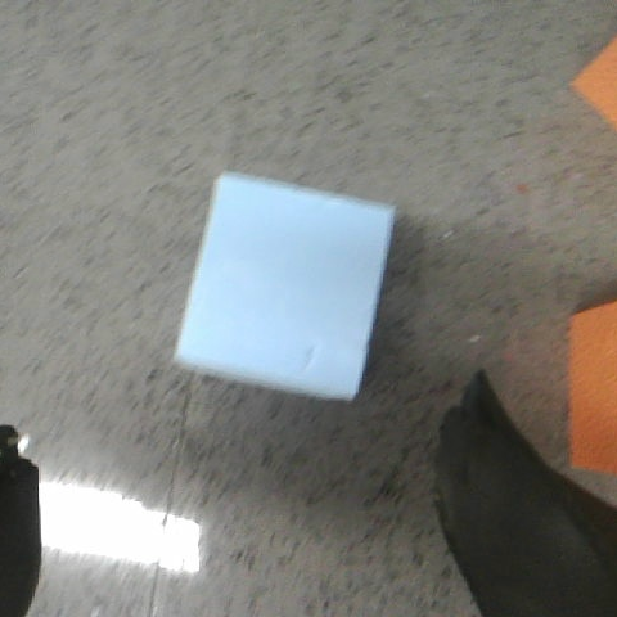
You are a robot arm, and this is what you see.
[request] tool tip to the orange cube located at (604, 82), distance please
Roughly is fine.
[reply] About 24 centimeters
